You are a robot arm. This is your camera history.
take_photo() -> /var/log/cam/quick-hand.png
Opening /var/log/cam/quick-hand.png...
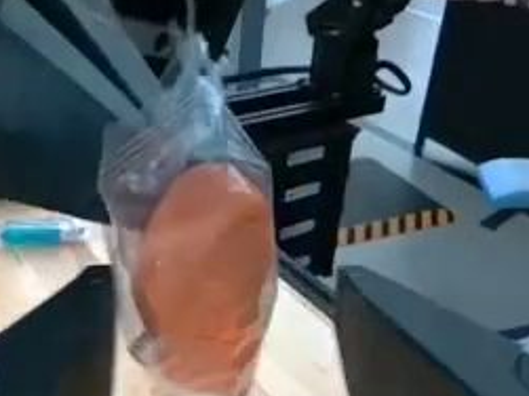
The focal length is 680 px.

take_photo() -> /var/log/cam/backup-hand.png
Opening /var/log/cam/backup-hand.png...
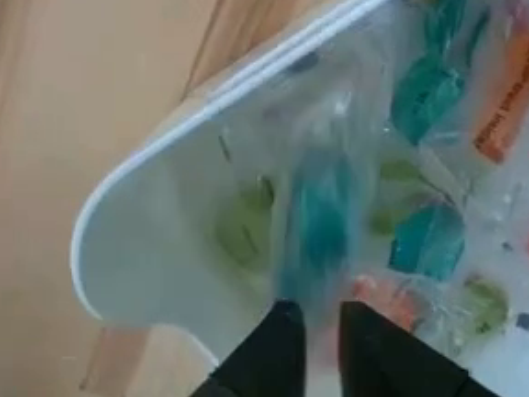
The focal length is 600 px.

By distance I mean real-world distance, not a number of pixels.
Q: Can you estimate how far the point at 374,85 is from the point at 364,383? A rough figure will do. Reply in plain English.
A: Straight-line distance, the point at 364,383 to the point at 374,85: 0.11 metres.
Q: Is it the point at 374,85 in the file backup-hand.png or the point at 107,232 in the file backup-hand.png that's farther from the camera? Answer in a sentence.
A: Looking at the point at 374,85 in the file backup-hand.png and the point at 107,232 in the file backup-hand.png, the one further back is the point at 374,85 in the file backup-hand.png.
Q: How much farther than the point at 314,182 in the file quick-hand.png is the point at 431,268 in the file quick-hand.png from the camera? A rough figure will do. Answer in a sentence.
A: Measured from the camera, the point at 431,268 in the file quick-hand.png sits behind the point at 314,182 in the file quick-hand.png by 1.26 metres.
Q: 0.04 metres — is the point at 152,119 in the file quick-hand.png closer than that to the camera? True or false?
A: false
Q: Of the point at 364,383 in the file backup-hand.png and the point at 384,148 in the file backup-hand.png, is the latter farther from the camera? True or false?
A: true
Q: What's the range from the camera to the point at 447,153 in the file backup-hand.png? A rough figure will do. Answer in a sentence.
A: Seen from the camera, the point at 447,153 in the file backup-hand.png lies at a depth of 0.18 metres.
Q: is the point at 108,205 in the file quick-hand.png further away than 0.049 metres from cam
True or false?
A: true
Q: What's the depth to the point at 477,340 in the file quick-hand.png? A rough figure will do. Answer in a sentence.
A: Measured from the camera, the point at 477,340 in the file quick-hand.png is 0.08 metres away.
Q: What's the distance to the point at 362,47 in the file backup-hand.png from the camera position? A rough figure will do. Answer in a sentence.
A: The range from the camera to the point at 362,47 in the file backup-hand.png is 0.16 metres.
